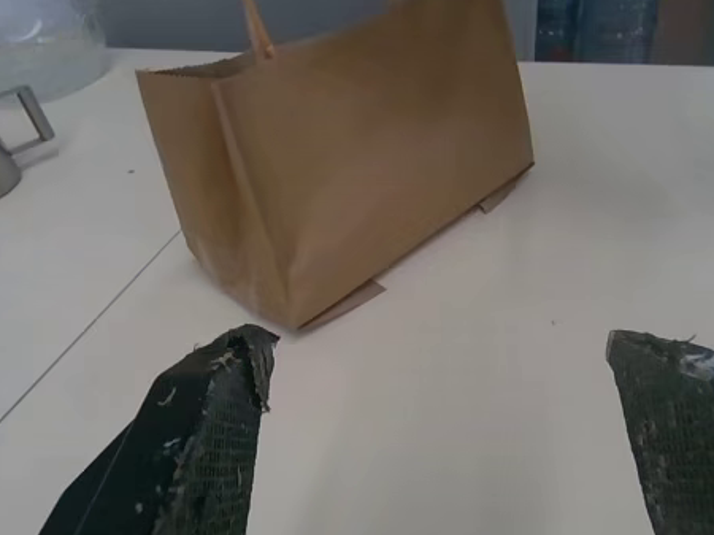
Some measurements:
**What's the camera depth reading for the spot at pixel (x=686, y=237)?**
0.343 meters

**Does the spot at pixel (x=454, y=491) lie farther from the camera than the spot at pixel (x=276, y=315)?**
no

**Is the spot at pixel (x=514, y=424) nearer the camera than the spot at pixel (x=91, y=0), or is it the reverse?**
the spot at pixel (x=514, y=424)

